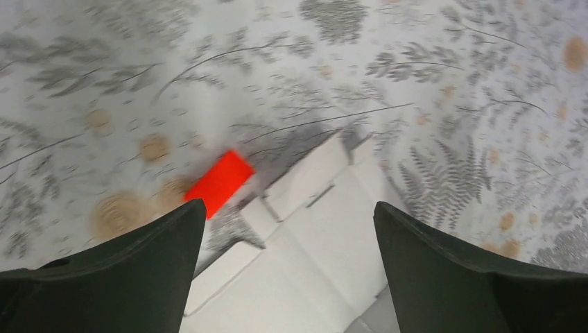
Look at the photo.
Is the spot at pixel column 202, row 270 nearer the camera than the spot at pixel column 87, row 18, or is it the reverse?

The spot at pixel column 87, row 18.

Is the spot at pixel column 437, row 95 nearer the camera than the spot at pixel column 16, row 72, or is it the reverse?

The spot at pixel column 16, row 72.

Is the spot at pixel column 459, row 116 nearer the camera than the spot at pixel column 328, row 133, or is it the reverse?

The spot at pixel column 328, row 133.

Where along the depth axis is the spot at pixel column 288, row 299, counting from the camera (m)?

0.258 m.

